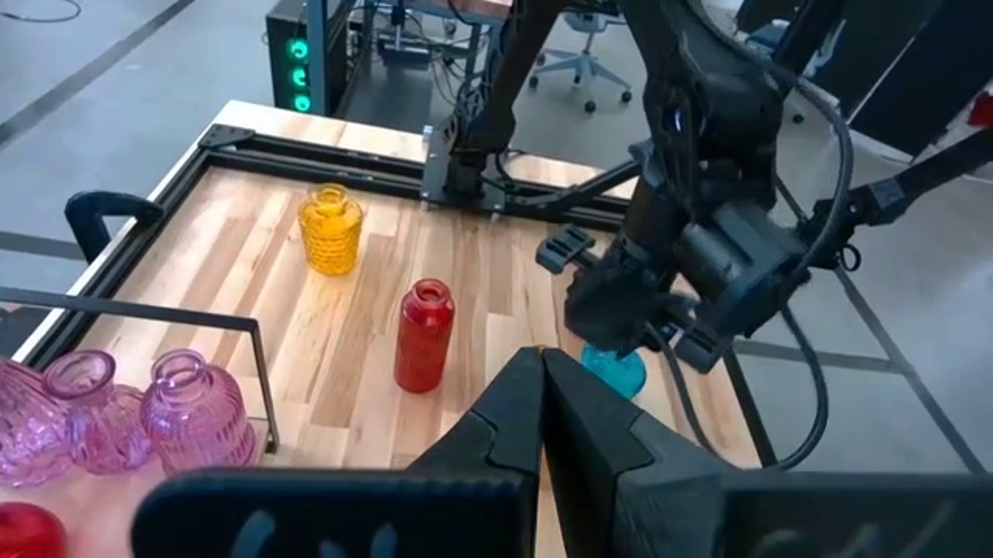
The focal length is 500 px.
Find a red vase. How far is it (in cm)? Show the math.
Location: (425, 304)
Edge pixels: (399, 333), (449, 338)
Span in the image = √((449 - 399)² + (338 - 333)²) = 50 px
Physical span ≈ 4.7 cm
Distance from the camera = focal length × physical span / span in the image = 500 × 4.7 / 50 = 47.0 cm
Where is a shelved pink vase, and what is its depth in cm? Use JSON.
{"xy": [109, 439], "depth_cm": 33.7}
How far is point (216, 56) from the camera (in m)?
2.62
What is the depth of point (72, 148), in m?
1.93
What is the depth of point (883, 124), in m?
3.46
